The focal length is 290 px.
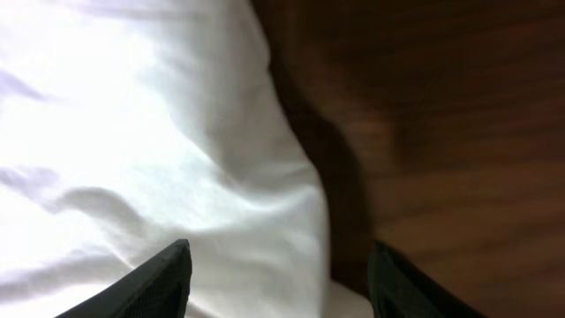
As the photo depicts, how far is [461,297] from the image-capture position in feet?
0.464

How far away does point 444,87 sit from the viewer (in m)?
0.110

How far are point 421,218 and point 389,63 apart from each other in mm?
71

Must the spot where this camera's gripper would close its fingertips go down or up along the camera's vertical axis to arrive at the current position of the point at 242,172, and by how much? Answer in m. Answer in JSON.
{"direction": "up", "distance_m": 0.028}

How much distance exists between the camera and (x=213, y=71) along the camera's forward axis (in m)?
0.119

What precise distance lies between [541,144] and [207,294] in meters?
0.169

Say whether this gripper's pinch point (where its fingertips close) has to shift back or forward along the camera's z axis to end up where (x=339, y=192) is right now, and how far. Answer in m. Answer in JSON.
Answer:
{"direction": "forward", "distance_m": 0.037}

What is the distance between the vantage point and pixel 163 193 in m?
0.144

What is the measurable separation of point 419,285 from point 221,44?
10.6cm

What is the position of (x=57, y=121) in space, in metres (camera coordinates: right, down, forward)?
(-0.109, -0.018, 0.140)

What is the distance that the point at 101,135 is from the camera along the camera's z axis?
139mm

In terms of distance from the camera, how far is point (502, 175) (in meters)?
0.118

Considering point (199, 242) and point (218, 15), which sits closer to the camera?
point (218, 15)

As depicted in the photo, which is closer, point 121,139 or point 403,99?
point 403,99

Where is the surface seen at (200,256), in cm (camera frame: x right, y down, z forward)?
(-4.2, 5.2, 15.0)

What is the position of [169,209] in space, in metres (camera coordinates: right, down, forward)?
(-0.057, 0.027, 0.146)

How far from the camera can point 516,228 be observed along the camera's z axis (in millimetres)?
125

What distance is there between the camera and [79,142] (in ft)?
0.467

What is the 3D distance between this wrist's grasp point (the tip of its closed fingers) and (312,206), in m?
0.042

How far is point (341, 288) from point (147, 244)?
106mm

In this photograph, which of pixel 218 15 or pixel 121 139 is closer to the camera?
pixel 218 15

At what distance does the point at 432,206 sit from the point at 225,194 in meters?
0.095

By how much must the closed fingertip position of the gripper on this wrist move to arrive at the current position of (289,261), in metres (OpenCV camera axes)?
(0.005, 0.017, 0.049)

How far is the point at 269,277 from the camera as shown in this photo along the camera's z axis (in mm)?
148

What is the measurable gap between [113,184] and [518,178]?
18.7 cm
